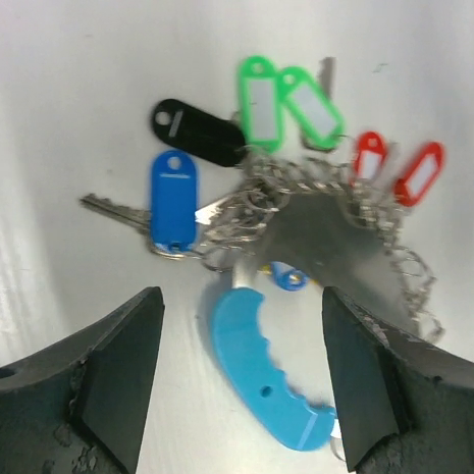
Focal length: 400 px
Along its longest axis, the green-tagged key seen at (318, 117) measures 0.05 metres.
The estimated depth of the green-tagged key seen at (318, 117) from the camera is 0.22 metres.
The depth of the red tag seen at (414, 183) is 0.25 metres.
